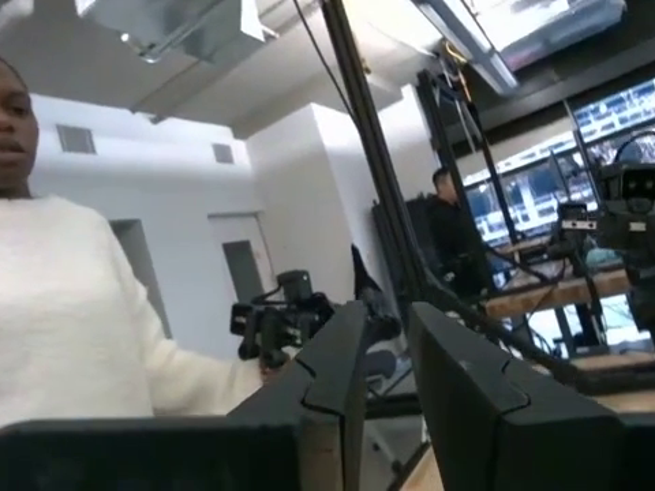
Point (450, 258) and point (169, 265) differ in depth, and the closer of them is point (450, 258).
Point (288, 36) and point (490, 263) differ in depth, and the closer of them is point (490, 263).
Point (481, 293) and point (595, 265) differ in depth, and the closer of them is point (595, 265).
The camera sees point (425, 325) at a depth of 0.09m.
